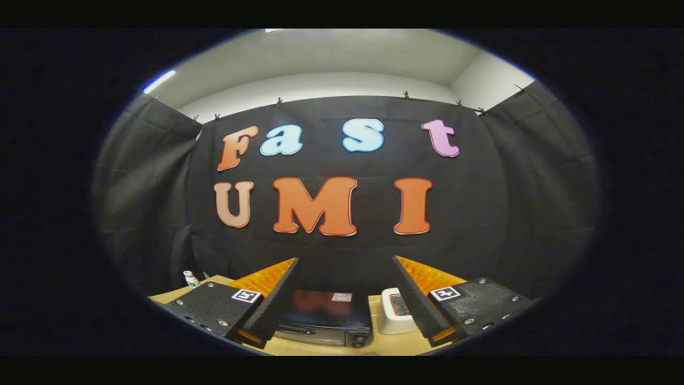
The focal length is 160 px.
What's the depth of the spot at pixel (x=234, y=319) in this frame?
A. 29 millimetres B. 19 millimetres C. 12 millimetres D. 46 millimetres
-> D.
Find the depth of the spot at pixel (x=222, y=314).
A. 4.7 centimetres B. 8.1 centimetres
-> A.
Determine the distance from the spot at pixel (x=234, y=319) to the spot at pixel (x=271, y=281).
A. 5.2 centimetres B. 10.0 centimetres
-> A.
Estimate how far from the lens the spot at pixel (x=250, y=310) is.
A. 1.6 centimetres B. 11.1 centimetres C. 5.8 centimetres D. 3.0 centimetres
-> C.
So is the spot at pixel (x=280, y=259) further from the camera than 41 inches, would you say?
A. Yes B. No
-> B.
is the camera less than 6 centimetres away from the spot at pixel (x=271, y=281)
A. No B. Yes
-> A.
